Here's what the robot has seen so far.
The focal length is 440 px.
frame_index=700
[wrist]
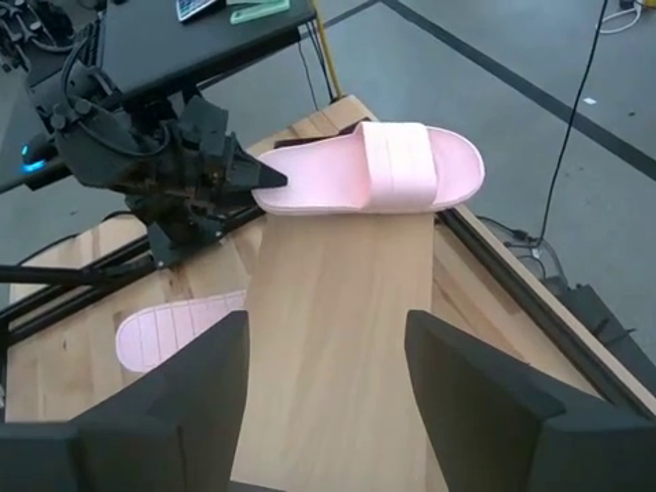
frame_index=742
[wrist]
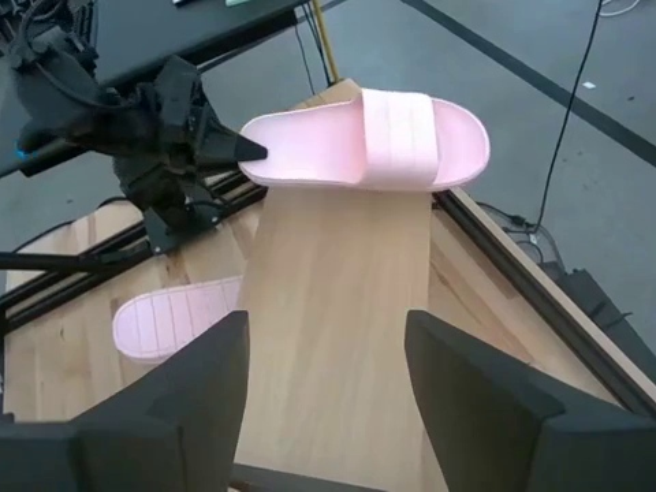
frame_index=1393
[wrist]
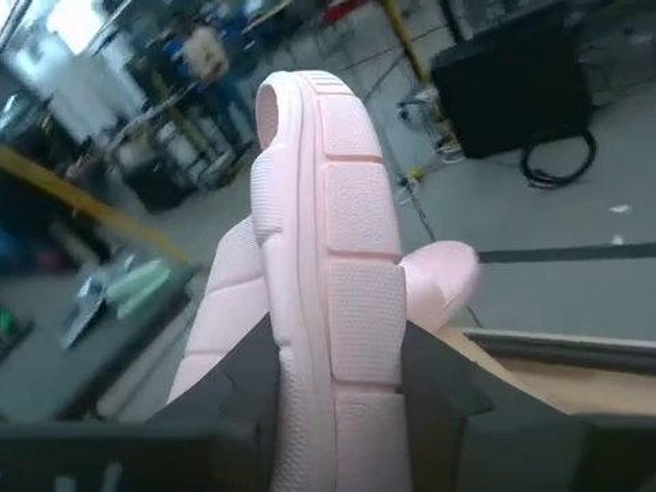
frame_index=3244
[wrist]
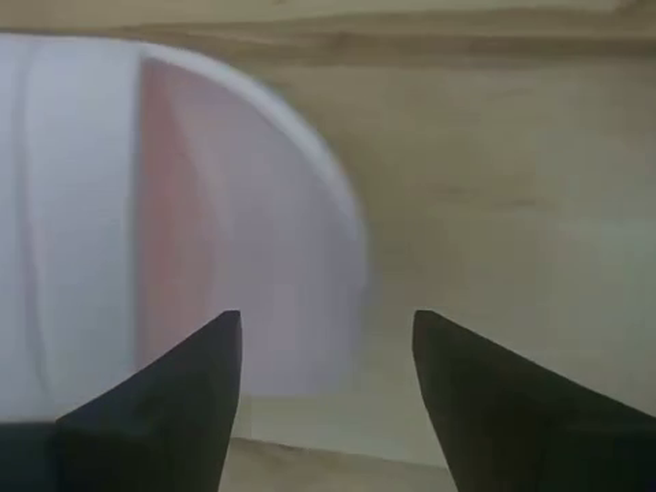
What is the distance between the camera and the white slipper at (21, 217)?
9.2 centimeters

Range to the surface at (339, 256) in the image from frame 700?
49.8 centimeters

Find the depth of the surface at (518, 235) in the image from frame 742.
158.9 centimeters

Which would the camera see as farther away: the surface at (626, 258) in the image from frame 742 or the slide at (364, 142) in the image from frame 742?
the surface at (626, 258) in the image from frame 742

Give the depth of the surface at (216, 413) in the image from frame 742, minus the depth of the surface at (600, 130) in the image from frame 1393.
-209.2 centimeters

